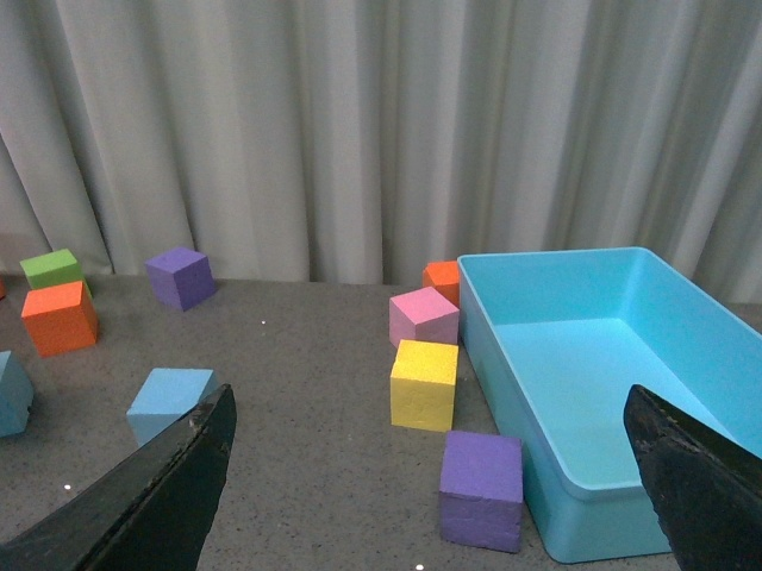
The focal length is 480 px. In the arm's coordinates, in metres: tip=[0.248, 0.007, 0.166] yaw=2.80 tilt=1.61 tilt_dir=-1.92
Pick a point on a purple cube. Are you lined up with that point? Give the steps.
Purple cube: at (480, 482)
Spot straight below the gripper: below the image
Error right in the image ≈ 0.057 m
Error up in the image ≈ 0.159 m
Image right, in the arm's axes = (cos(yaw), sin(yaw)) = (cos(2.80), sin(2.80)) = (-0.942, 0.335)
Image up, in the arm's axes = (-sin(yaw), cos(yaw)) = (-0.335, -0.942)
Move = error right × image right + error up × image up = 0.057 × (-0.942, 0.335) + 0.159 × (-0.335, -0.942) = (-0.107, -0.131) m
Target = tip + move = (0.248, 0.007) + (-0.107, -0.131) = (0.141, -0.124) m
Distance to move = √((-0.107)² + (-0.131)²) = 0.169 m
Lined up (within 0.02 m)? 0.169 ≥ 0.02, so no
